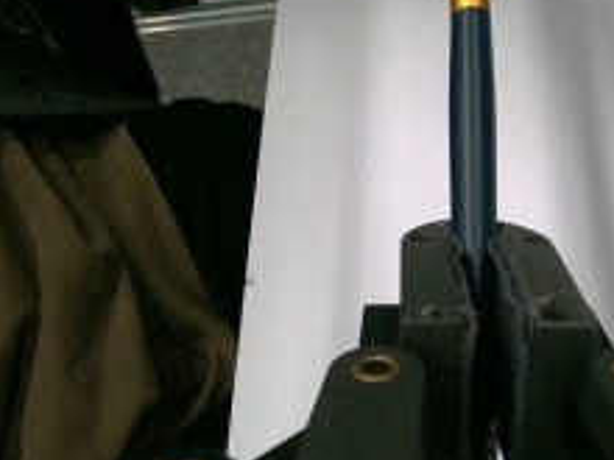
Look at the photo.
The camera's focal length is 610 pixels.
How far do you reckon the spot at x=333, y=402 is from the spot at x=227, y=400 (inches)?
11.3
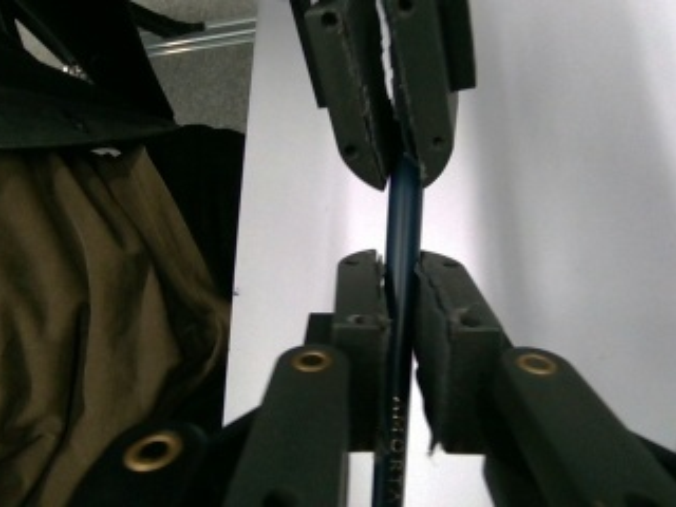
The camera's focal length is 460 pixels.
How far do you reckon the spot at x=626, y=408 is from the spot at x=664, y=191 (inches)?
3.6
